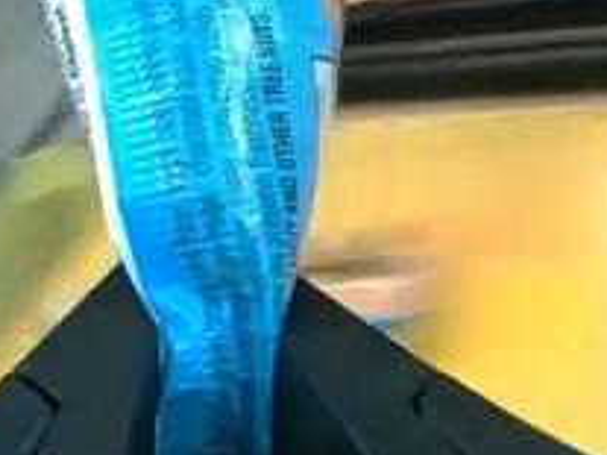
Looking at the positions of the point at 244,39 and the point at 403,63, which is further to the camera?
the point at 403,63

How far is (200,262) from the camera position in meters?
0.088

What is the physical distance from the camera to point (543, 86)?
1.494ft

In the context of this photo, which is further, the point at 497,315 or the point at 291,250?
the point at 497,315

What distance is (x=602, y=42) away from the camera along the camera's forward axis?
449 millimetres

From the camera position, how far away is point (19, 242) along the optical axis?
418 millimetres

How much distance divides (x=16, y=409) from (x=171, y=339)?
0.022 m

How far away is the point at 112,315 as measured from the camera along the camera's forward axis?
8.6 cm

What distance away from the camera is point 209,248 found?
8.8 cm

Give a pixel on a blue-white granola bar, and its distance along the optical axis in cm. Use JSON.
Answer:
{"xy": [189, 157], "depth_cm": 8.7}

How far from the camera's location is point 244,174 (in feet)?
0.291

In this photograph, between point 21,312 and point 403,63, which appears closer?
point 21,312

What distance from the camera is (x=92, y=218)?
0.447 meters

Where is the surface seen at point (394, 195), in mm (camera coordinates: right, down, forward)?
(33, -13, 381)

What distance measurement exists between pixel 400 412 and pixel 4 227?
36.8 cm

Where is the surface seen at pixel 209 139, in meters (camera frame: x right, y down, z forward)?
(-0.009, -0.008, 0.088)

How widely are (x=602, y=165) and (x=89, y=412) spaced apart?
364 mm
